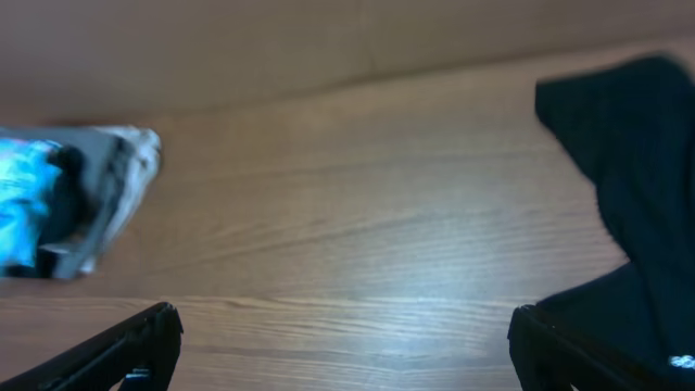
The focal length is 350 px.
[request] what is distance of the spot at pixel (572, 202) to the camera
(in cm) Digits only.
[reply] 47.5
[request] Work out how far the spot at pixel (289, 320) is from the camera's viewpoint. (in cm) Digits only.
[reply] 51.9
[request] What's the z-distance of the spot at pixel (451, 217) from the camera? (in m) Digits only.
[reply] 0.511
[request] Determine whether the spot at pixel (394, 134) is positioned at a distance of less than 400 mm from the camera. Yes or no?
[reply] No.
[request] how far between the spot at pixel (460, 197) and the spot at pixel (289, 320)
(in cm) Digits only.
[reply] 31.2
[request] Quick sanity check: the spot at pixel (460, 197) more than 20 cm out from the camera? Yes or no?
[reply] Yes.
